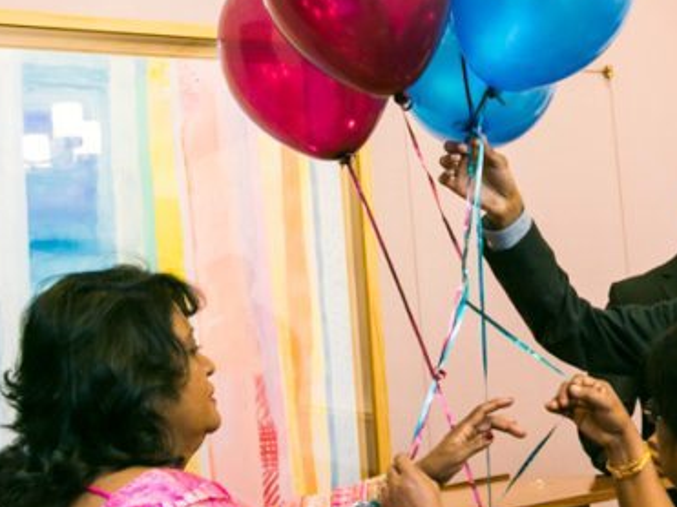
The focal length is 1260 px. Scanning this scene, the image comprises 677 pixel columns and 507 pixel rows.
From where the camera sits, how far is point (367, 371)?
10.4ft

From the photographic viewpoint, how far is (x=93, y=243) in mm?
2918

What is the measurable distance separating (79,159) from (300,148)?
1.12m

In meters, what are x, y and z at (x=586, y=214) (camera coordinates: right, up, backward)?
(0.76, 0.12, -3.77)

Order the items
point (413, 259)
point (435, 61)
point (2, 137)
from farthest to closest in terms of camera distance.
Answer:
point (413, 259)
point (2, 137)
point (435, 61)

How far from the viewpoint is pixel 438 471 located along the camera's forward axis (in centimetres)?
170

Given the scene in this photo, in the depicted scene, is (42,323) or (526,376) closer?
(42,323)

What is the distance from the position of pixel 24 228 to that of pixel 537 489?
126 cm

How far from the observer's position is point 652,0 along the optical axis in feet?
13.1

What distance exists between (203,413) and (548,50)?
653 millimetres

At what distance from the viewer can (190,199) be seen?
3.03 meters

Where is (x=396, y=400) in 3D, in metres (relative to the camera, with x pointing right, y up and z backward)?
(0.16, -0.38, -3.33)

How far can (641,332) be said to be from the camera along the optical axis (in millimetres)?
2121

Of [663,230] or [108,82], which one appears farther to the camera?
[663,230]

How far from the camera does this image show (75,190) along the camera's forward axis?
115 inches

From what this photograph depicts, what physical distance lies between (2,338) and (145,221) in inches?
16.1

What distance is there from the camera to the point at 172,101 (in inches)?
120

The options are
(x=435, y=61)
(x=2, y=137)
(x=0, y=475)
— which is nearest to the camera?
(x=0, y=475)

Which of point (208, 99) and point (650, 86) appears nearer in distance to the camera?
point (208, 99)

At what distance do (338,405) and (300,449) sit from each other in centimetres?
15

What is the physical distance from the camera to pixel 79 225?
291cm

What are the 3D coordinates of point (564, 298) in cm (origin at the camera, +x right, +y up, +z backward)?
(37, -7, -204)

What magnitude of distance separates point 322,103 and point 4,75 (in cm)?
126
